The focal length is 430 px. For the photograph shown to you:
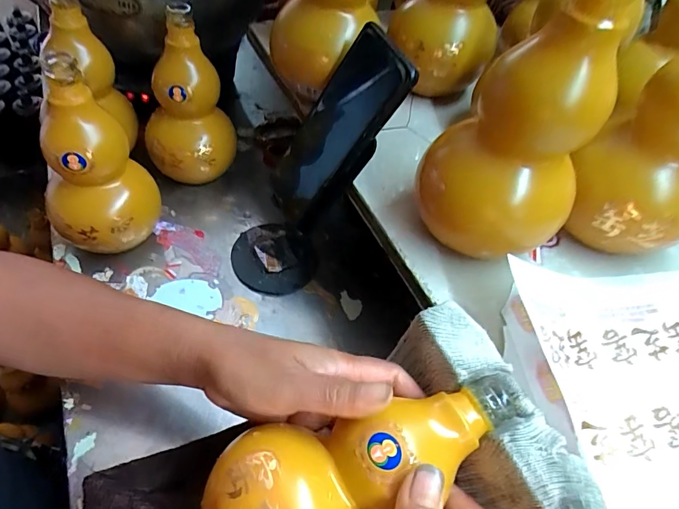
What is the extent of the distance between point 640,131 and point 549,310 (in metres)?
0.14

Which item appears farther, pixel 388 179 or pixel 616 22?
pixel 388 179

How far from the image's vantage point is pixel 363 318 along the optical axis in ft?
1.44

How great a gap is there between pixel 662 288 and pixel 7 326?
46.3 centimetres

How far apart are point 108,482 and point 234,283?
217 millimetres

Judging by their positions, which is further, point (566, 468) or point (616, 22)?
point (616, 22)

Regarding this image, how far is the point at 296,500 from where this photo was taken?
0.20m

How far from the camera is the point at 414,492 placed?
0.19 metres

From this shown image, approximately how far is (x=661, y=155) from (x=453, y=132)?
137 millimetres

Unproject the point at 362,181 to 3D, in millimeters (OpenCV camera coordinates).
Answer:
(16, -58, 364)

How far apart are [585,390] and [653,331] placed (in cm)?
8.2

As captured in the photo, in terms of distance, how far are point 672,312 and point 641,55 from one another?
23.7cm

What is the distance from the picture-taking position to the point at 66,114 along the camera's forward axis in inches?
12.68

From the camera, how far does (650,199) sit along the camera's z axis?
32.8cm

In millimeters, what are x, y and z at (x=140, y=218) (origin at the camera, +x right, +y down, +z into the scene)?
(-200, -35, 413)

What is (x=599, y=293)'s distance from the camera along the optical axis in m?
0.33

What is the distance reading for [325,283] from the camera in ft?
1.47

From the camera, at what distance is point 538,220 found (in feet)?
0.99

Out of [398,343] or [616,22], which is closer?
[616,22]

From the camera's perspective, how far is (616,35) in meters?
0.23

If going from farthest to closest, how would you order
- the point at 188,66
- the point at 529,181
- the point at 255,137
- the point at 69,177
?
the point at 255,137 > the point at 188,66 > the point at 69,177 > the point at 529,181

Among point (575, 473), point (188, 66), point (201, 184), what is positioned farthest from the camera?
point (201, 184)

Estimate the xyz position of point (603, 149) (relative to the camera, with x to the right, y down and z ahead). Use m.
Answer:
(0.183, -0.072, 0.333)
